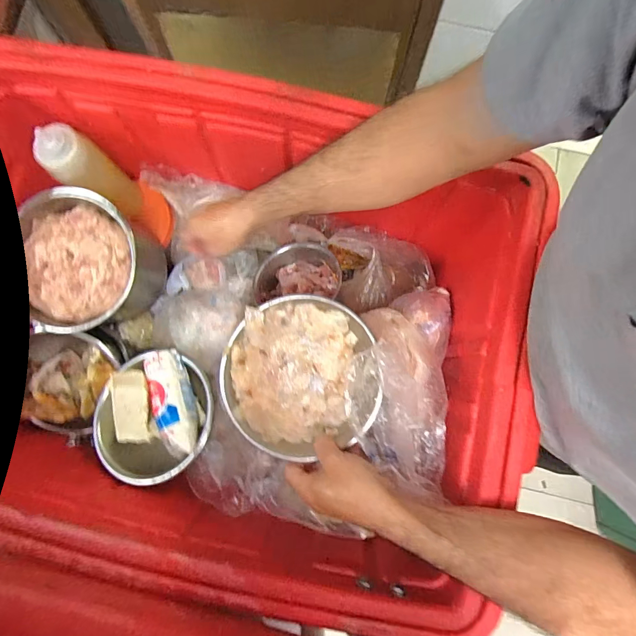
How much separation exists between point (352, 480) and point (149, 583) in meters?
0.20

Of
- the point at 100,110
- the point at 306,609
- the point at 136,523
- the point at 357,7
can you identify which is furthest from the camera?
the point at 357,7

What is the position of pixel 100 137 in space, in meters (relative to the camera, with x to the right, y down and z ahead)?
(-0.288, -0.240, 0.504)

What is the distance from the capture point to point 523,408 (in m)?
0.35

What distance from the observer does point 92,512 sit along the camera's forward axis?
37.5cm

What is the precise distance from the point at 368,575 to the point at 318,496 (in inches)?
4.13

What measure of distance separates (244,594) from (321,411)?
0.18 meters

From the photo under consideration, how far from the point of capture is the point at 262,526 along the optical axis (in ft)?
1.37

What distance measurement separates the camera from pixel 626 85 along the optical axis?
0.19 metres

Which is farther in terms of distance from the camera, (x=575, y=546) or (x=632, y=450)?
(x=575, y=546)

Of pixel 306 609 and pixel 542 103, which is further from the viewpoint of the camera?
pixel 306 609

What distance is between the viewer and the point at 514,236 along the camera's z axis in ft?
1.32

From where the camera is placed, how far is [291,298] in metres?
0.41

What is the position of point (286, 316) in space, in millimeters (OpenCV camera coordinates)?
(-35, -2, 429)

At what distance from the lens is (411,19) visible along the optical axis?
0.91 m

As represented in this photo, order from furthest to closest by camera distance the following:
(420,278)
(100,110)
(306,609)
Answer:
1. (420,278)
2. (100,110)
3. (306,609)

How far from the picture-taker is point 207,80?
0.40m

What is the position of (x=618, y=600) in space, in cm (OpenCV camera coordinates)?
(20.1, 18.9, 25.4)

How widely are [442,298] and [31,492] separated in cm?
50.8

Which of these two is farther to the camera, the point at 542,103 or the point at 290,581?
the point at 290,581

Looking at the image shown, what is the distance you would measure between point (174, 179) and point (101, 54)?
0.18 metres

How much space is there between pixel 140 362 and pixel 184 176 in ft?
0.90

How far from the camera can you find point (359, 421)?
391 mm
